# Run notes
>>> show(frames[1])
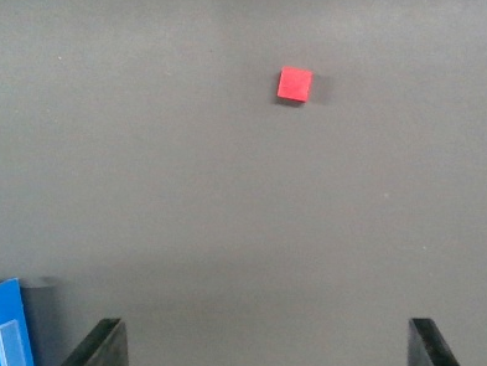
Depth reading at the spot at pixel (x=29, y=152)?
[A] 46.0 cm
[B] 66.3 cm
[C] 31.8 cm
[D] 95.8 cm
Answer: B
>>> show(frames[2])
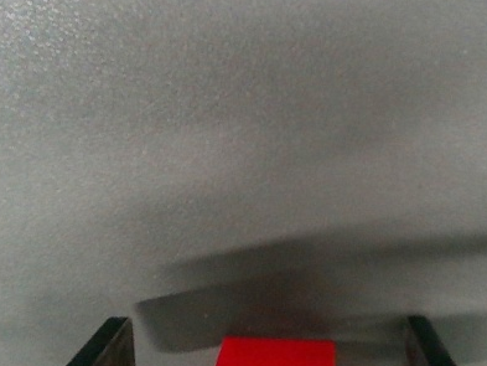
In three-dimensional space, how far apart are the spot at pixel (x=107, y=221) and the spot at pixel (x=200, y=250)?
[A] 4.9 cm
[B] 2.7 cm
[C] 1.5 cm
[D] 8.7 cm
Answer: B
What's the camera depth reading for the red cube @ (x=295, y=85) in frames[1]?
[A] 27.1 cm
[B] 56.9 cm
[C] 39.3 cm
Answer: B
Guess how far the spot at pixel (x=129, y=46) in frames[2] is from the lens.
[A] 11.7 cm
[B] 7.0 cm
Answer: A
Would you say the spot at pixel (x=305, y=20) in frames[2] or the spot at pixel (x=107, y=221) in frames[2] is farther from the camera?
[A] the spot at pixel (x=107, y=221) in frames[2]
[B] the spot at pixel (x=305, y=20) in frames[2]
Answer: A
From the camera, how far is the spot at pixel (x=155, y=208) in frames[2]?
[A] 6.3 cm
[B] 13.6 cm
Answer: B
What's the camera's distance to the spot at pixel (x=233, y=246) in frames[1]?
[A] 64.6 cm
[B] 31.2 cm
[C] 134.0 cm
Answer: A
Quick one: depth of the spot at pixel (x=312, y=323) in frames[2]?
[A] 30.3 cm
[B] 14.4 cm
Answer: B
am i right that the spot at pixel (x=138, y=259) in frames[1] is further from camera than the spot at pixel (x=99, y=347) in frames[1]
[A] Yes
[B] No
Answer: A
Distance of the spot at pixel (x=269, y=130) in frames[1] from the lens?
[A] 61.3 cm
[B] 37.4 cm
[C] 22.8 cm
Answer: A
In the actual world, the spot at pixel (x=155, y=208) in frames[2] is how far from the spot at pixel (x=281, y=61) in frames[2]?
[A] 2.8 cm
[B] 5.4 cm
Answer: B
